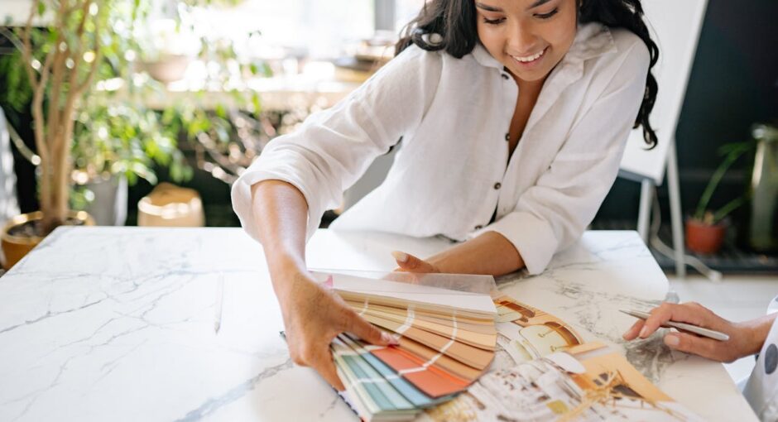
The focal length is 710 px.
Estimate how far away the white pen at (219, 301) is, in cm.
112.1
